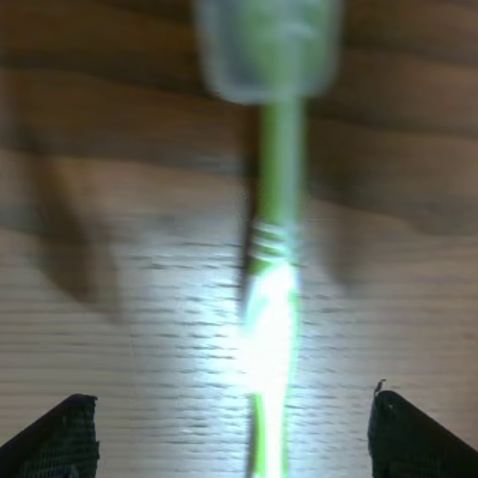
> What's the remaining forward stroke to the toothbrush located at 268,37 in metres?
0.027 meters
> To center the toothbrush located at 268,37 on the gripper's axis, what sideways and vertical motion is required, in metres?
Right by 0.009 meters, then up by 0.071 meters
